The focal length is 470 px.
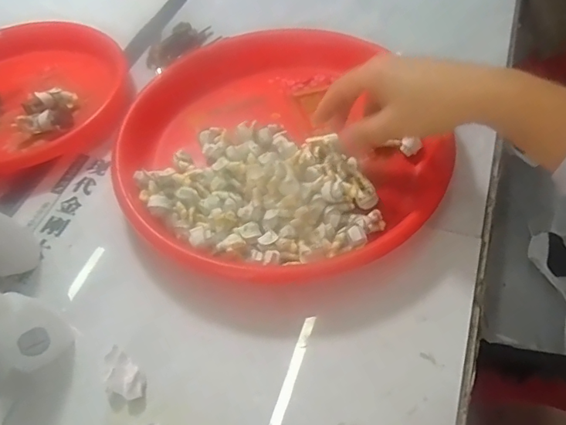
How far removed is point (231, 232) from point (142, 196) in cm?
8.2

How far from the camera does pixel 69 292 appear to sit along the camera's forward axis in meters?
0.38

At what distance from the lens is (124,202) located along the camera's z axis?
1.262ft

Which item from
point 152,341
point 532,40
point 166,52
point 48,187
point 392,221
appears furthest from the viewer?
point 532,40

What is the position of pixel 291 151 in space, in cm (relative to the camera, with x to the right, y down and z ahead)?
(0.8, -5.3, 41.6)

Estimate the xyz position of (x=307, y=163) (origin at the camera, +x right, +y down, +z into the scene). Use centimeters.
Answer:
(2.2, -4.2, 40.8)

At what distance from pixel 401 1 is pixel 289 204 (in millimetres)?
340

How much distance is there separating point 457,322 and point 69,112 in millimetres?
422

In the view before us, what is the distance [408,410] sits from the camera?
12.24 inches

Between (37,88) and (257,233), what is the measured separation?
32.8cm

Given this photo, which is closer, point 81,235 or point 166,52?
point 81,235

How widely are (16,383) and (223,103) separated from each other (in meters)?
0.30

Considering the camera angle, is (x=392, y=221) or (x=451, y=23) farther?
(x=451, y=23)

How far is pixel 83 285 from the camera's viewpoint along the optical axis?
0.39m

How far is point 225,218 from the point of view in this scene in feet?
1.26

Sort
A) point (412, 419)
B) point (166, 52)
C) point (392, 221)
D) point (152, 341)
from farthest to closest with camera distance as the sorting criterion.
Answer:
1. point (166, 52)
2. point (392, 221)
3. point (152, 341)
4. point (412, 419)

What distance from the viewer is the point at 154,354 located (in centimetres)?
34.0

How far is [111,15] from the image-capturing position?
2.051 ft

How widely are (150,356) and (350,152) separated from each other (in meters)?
0.24

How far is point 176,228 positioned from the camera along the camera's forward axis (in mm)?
383

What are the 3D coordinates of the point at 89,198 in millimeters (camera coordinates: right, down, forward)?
(-177, -12, 439)

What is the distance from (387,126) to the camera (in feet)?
1.14

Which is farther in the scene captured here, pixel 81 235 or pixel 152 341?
pixel 81 235
